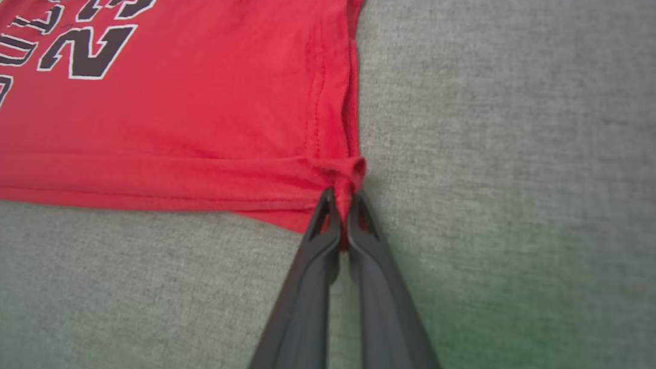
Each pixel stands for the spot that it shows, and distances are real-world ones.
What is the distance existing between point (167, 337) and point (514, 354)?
0.377 feet

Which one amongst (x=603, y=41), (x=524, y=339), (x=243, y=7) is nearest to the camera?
(x=524, y=339)

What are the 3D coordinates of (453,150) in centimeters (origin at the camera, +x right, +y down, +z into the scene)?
(4.5, -1.2, 10.3)

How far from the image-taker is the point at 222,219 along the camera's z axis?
0.387 ft

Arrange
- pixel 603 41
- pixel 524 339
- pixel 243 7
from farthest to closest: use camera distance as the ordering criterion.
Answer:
pixel 243 7, pixel 603 41, pixel 524 339

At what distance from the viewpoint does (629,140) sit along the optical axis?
0.294 ft

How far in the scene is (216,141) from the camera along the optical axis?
13.1 centimetres

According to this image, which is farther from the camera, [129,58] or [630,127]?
[129,58]

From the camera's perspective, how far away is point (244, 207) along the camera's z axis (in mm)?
117

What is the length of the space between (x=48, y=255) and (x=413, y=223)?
0.527 ft

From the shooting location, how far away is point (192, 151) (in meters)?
0.133

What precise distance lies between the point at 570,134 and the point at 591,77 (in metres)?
0.027

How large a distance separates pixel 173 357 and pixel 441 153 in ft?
0.394

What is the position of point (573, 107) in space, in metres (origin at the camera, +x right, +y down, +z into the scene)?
(0.087, -0.027, 0.098)

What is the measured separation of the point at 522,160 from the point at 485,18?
67 mm

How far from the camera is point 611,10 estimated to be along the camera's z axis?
10.8cm

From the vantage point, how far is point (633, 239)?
81mm

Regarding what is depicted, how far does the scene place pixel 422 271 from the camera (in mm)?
93

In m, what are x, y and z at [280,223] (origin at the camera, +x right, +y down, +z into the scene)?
(-0.018, 0.014, 0.112)

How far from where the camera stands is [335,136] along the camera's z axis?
0.366 feet

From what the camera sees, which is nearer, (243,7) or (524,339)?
(524,339)

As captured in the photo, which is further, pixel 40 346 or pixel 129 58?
pixel 129 58

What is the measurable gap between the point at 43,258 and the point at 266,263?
0.110 metres
